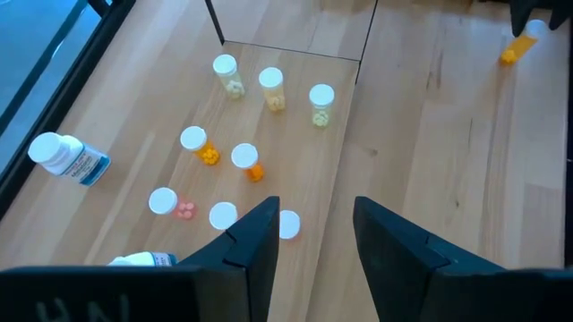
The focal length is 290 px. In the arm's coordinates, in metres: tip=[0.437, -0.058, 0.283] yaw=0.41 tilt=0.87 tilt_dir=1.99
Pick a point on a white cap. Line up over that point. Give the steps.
White cap: at (224, 215)
Spot straight below the gripper: (304, 287)
Gap right in the image ≈ -0.075 m
Gap up in the image ≈ 0.058 m
Image right, in the arm's axes = (cos(yaw), sin(yaw)) = (cos(0.41), sin(0.41)) = (0.917, 0.399)
Image up, in the arm's axes = (-sin(yaw), cos(yaw)) = (-0.399, 0.917)
Move = gap right · image right + gap up · image up = -0.075 · (0.917, 0.399) + 0.058 · (-0.399, 0.917) = (-0.092, 0.023) m
Goal = tip + move = (0.437, -0.058) + (-0.092, 0.023) = (0.345, -0.035) m
Length of the move = √((-0.092)² + 0.023²) = 0.095 m
Lined up to begin with (within 0.02 m)? 0.095 ≥ 0.02, so no
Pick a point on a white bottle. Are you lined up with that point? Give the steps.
White bottle: at (66, 156)
Spot straight below the gripper: (304, 287)
Gap right in the image ≈ -0.290 m
Gap up in the image ≈ 0.147 m
Image right, in the arm's axes = (cos(yaw), sin(yaw)) = (cos(0.41), sin(0.41)) = (0.917, 0.399)
Image up, in the arm's axes = (-sin(yaw), cos(yaw)) = (-0.399, 0.917)
Move = gap right · image right + gap up · image up = -0.290 · (0.917, 0.399) + 0.147 · (-0.399, 0.917) = (-0.325, 0.019) m
Goal = tip + move = (0.437, -0.058) + (-0.325, 0.019) = (0.112, -0.039) m
Length of the move = √((-0.325)² + 0.019²) = 0.326 m
Lined up (within 0.02 m)? 0.326 ≥ 0.02, so no
